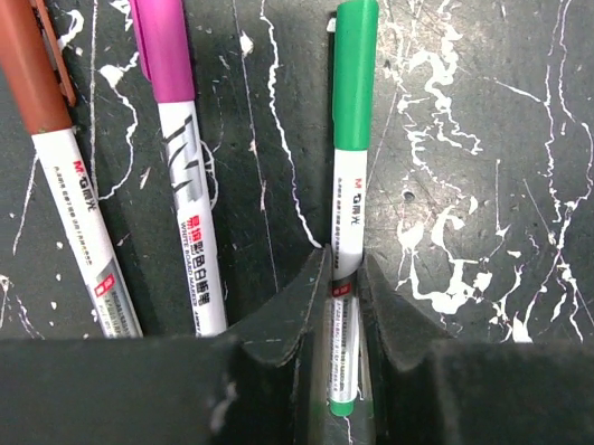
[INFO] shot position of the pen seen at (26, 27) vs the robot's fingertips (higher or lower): higher
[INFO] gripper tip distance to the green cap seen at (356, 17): 8 centimetres
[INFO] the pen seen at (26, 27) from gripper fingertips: 11 centimetres
